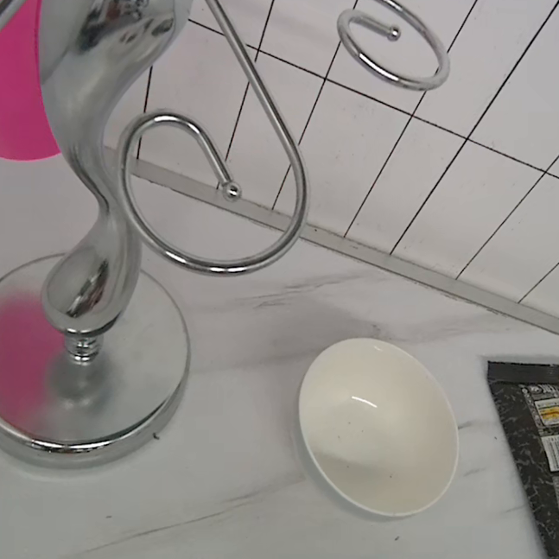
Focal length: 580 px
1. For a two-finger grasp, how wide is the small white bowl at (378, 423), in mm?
The real-world width of the small white bowl at (378, 423) is close to 107mm.
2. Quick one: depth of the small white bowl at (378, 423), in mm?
The distance between the lens and the small white bowl at (378, 423) is 445mm.
